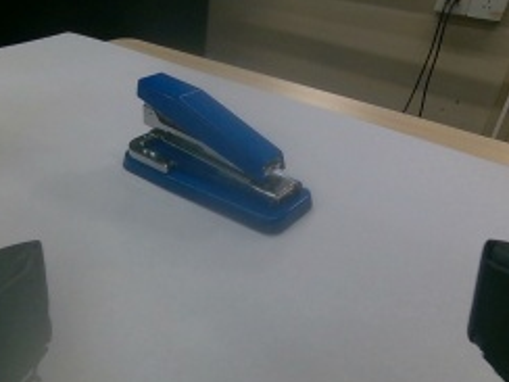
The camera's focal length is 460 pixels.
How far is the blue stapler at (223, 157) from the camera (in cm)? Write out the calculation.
True size ≈ 12.5 cm
Edge pixels: (147, 123), (309, 196)
Size in pixels = √((309 - 147)² + (196 - 123)²) = 178 px
Depth = focal length × true size / size in pixels = 460 × 12.5 / 178 = 32.3 cm
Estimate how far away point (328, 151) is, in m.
0.356
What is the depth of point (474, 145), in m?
0.424
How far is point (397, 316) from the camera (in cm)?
21.9
